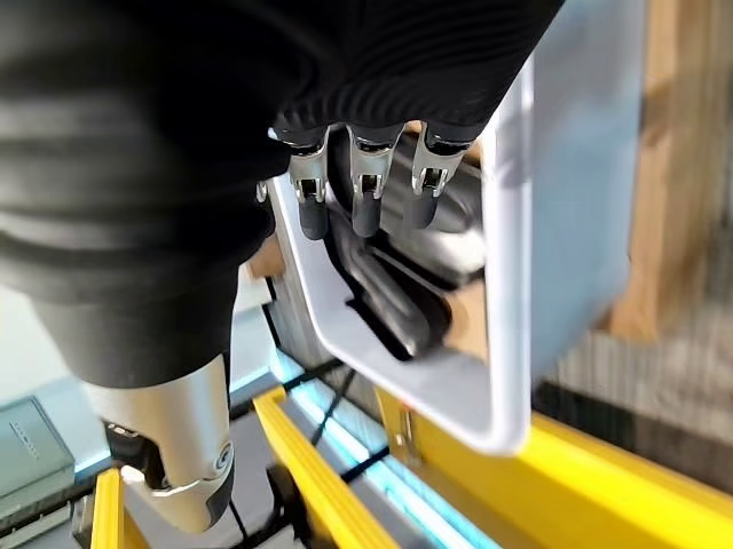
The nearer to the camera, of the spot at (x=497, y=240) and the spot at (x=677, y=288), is the spot at (x=497, y=240).
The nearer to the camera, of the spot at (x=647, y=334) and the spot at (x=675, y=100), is the spot at (x=675, y=100).
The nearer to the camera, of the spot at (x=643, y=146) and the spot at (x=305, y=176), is the spot at (x=305, y=176).
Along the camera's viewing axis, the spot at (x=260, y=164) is 6.1 cm out.
